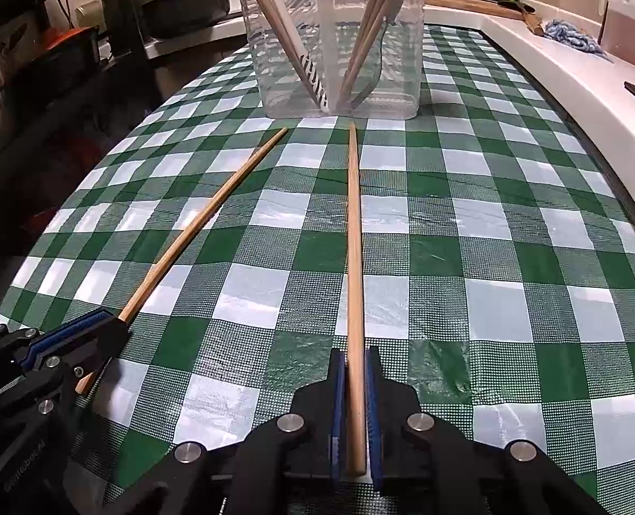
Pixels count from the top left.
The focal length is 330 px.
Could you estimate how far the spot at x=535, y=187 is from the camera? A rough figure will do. 18 cm
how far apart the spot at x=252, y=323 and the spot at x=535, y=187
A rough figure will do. 19 cm
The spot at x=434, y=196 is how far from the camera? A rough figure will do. 19 cm
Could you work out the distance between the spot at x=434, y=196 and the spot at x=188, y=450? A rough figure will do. 18 cm
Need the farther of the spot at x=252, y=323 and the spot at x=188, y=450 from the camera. the spot at x=252, y=323
